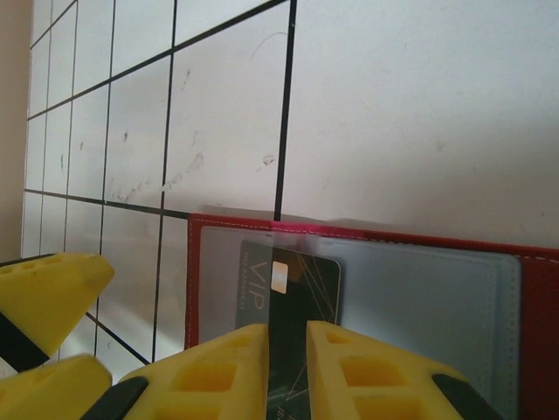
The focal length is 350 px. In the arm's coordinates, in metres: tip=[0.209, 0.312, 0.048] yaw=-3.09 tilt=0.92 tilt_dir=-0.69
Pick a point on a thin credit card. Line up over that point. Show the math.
Thin credit card: at (288, 288)
Going straight down, the gripper lands at: (354, 321)
Gap right in the image ≈ -0.026 m
Gap up in the image ≈ 0.009 m
Image right, in the arm's axes = (cos(yaw), sin(yaw)) = (cos(-3.09), sin(-3.09)) = (-0.999, -0.052)
Image up, in the arm's axes = (-sin(yaw), cos(yaw)) = (0.052, -0.999)
Move = gap right · image right + gap up · image up = -0.026 · (-0.999, -0.052) + 0.009 · (0.052, -0.999) = (0.026, -0.008) m
Target = tip + move = (0.209, 0.312) + (0.026, -0.008) = (0.235, 0.304) m
Length of the move = √(0.026² + (-0.008)²) = 0.027 m
Already lined up (within 0.02 m)? 0.027 ≥ 0.02, so no
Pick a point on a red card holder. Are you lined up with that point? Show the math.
Red card holder: at (538, 402)
Going straight down, the gripper lands at: (354, 321)
Gap right in the image ≈ 0.048 m
Gap up in the image ≈ -0.014 m
Image right, in the arm's axes = (cos(yaw), sin(yaw)) = (cos(-3.09), sin(-3.09)) = (-0.999, -0.052)
Image up, in the arm's axes = (-sin(yaw), cos(yaw)) = (0.052, -0.999)
Move = gap right · image right + gap up · image up = 0.048 · (-0.999, -0.052) + (-0.014) · (0.052, -0.999) = (-0.049, 0.011) m
Target = tip + move = (0.209, 0.312) + (-0.049, 0.011) = (0.160, 0.323) m
Length of the move = √((-0.049)² + 0.011²) = 0.050 m
Lined up (within 0.02 m)? 0.050 ≥ 0.02, so no
